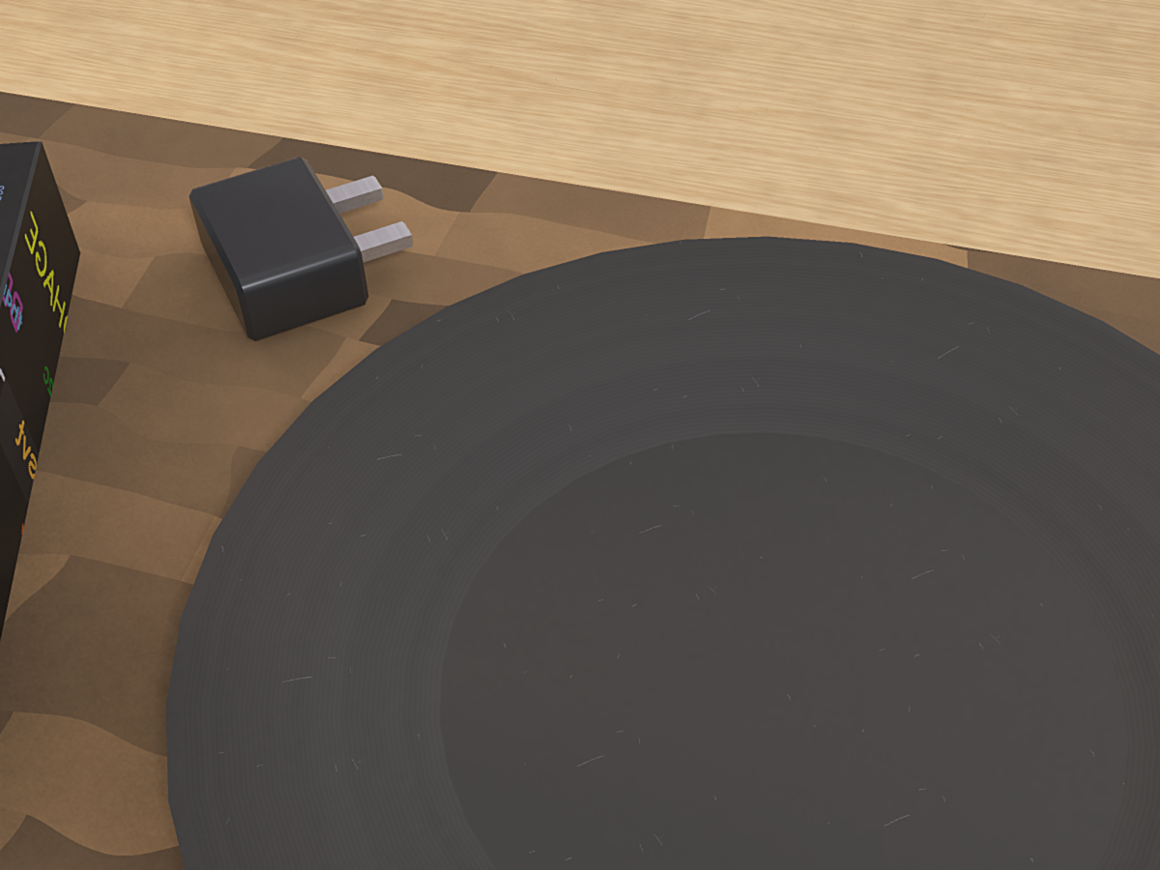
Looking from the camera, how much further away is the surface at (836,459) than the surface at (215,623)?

about 47 millimeters

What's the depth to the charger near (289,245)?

about 387 millimeters

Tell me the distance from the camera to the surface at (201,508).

about 356 millimeters

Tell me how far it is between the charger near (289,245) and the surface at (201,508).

about 74 millimeters

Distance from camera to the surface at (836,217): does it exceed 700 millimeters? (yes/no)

yes

